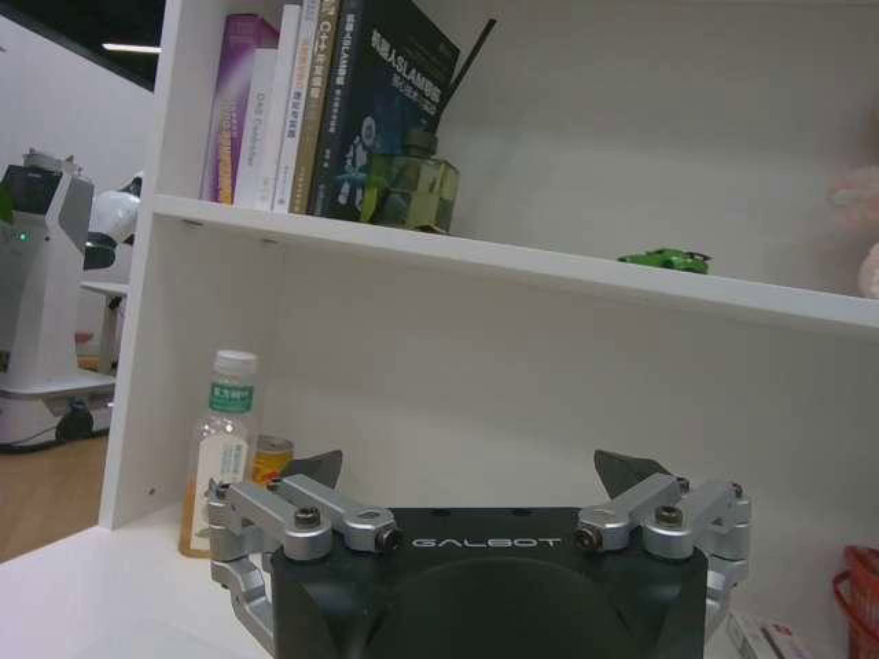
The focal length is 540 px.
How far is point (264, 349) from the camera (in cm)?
73.9
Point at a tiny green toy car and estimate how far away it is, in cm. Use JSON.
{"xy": [676, 260], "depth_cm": 43.7}
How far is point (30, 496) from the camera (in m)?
2.049
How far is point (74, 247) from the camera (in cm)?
247.6
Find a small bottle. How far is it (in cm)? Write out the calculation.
Position in the image: (221, 452)
Edge pixels: (191, 450), (250, 458)
Span in the image = sqrt((250 - 191)^2 + (458 - 450)^2) = 60 px
True span: about 5.6 cm
Depth = focal length * true span / span in the image = 540 * 5.6 / 60 = 50.4 cm
